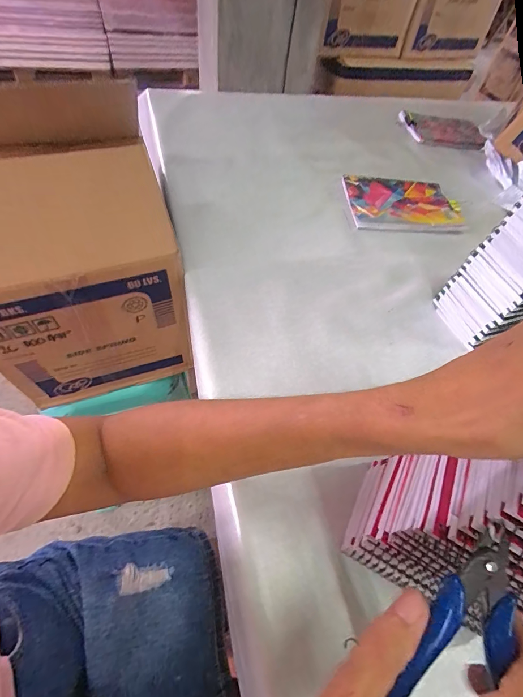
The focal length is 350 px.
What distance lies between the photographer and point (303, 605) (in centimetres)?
28.3

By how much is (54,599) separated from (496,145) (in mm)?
966

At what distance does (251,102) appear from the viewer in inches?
29.63

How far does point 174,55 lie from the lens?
2.016 m

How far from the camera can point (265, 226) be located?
1.857ft

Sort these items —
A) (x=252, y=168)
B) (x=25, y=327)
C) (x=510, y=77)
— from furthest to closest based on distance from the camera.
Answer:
1. (x=510, y=77)
2. (x=252, y=168)
3. (x=25, y=327)

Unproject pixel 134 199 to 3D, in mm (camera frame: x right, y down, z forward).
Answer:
(-158, -186, 432)

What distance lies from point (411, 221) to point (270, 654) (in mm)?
609

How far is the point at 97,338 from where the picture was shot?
506mm

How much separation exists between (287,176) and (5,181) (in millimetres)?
461

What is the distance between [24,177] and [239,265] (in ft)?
0.873

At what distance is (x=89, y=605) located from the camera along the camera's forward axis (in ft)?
1.212

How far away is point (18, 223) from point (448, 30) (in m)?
1.119

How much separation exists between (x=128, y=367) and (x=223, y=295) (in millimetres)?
247

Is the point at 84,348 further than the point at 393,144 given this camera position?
No

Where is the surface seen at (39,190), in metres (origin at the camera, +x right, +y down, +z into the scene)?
(-0.254, -0.181, 0.396)

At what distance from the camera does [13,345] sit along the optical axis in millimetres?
453

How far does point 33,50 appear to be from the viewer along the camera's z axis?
1887 millimetres

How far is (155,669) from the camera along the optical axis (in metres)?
0.374

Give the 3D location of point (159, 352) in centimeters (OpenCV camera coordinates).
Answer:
(-17.5, 0.7, 59.4)

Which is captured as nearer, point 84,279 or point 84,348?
point 84,279

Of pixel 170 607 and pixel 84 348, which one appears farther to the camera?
pixel 84 348

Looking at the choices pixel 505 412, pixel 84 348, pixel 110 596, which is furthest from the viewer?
pixel 84 348
